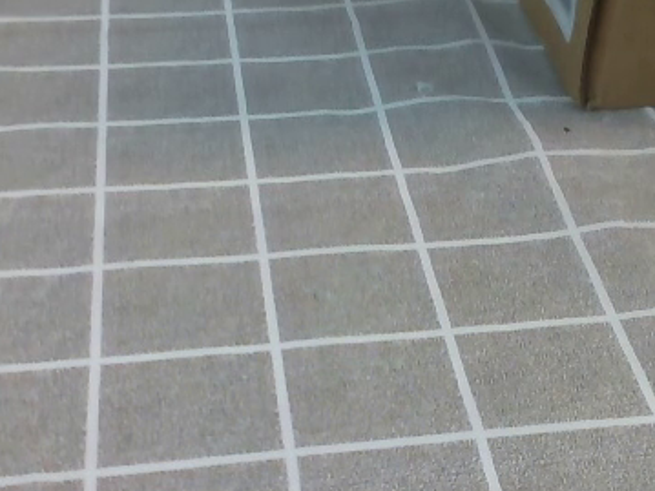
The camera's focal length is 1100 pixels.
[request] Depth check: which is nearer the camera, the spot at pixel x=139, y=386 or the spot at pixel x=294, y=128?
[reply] the spot at pixel x=139, y=386
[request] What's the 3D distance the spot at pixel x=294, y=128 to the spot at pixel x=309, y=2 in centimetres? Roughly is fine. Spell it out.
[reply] nine centimetres
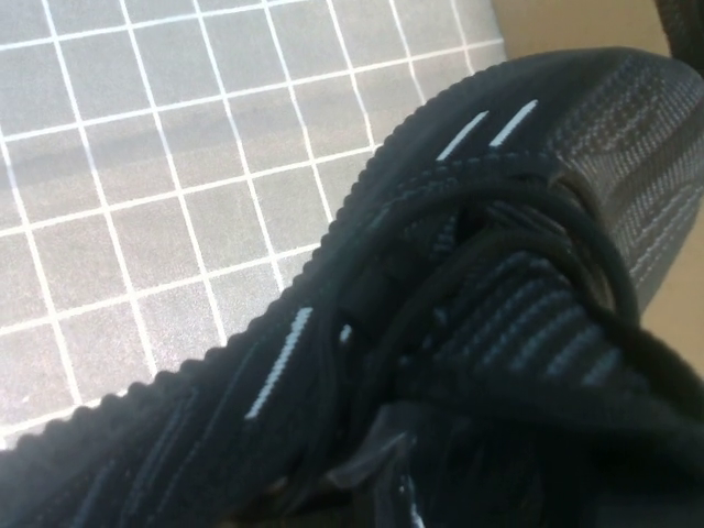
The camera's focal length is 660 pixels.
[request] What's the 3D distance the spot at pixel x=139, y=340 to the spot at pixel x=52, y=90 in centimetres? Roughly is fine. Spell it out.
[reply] fourteen centimetres
